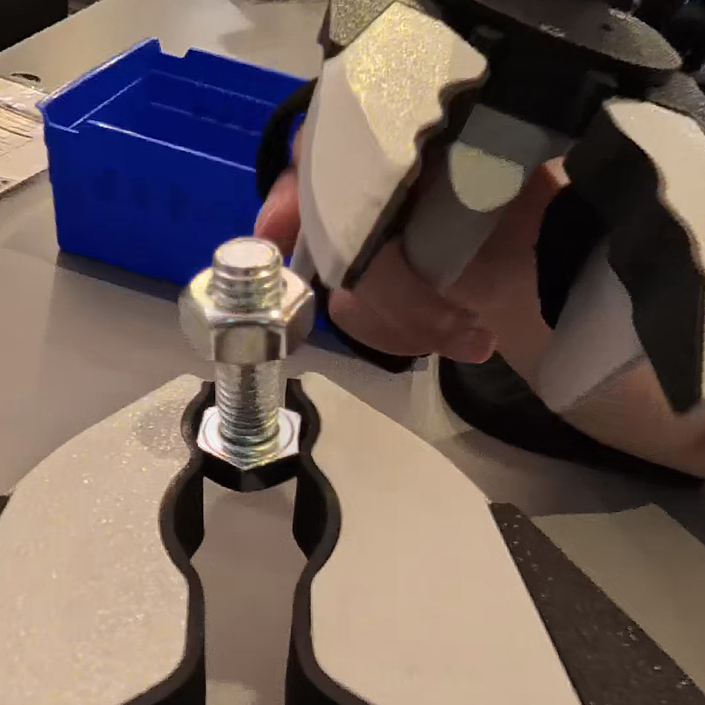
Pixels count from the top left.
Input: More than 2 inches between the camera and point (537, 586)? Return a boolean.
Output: true
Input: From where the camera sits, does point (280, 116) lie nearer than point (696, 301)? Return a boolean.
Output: false
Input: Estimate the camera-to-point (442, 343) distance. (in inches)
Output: 9.6
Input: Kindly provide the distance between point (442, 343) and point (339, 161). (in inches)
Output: 4.9
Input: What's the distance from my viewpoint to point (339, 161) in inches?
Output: 5.0
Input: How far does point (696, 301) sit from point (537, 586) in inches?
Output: 2.7
